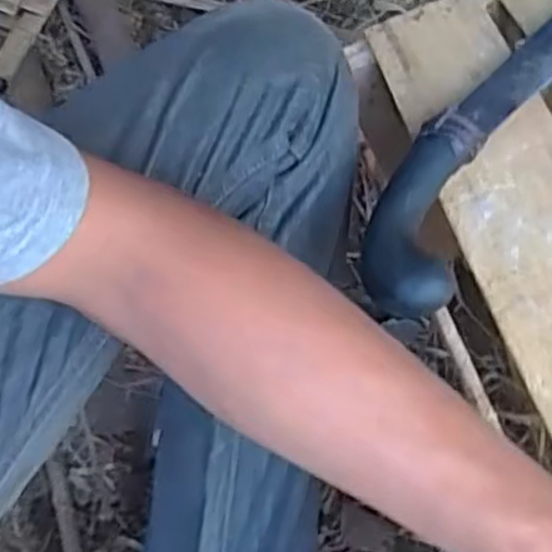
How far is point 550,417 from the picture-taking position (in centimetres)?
38.9

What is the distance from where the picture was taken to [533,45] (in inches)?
19.05

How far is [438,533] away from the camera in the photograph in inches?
12.17

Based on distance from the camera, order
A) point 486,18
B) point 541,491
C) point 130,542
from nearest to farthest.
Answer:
point 541,491 < point 486,18 < point 130,542

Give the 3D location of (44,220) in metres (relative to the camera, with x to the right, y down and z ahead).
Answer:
(-0.084, -0.022, 0.303)

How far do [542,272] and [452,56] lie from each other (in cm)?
18.2

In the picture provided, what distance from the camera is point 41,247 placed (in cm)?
30.6

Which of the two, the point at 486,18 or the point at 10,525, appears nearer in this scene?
the point at 486,18

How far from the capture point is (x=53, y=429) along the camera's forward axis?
455 millimetres

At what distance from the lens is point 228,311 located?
0.326 meters

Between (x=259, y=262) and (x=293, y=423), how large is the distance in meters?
0.066

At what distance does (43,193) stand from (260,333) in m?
0.098

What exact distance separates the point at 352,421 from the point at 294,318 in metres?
0.046

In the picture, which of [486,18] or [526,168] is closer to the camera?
[526,168]

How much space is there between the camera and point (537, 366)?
404mm

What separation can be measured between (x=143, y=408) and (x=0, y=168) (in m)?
0.545

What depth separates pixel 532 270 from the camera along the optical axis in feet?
1.405

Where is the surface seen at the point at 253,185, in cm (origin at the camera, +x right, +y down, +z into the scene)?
(-1.2, -5.3, 45.2)

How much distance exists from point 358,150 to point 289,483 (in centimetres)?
22.1

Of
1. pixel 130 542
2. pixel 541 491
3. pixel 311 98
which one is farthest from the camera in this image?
pixel 130 542

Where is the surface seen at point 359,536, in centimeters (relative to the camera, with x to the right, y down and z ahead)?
(7.5, 21.6, 69.5)

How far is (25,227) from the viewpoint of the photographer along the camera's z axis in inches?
11.74

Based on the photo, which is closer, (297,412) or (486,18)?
(297,412)
